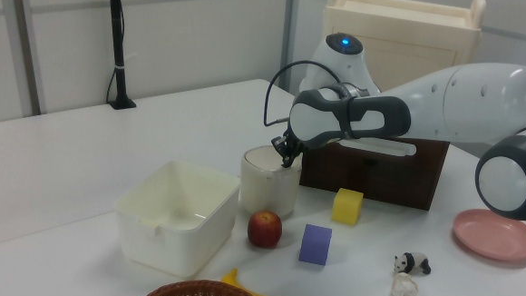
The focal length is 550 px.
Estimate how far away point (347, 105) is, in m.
0.870
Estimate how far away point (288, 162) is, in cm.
125.6
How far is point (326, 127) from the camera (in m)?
0.915
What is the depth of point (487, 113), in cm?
71.7
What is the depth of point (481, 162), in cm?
69.0
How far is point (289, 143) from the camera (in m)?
1.181
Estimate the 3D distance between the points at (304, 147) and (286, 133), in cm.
6.2
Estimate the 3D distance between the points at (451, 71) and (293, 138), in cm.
44.4
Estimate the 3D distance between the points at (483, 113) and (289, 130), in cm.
50.0
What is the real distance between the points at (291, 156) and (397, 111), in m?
0.450
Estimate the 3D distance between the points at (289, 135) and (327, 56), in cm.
22.5
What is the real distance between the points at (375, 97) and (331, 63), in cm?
17.4
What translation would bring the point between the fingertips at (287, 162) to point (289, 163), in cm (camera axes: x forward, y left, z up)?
-1.4, -0.6, -0.3
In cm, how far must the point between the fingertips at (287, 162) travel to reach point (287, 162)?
1.8
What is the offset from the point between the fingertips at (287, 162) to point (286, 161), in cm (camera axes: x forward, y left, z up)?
-2.4, 0.3, 0.2
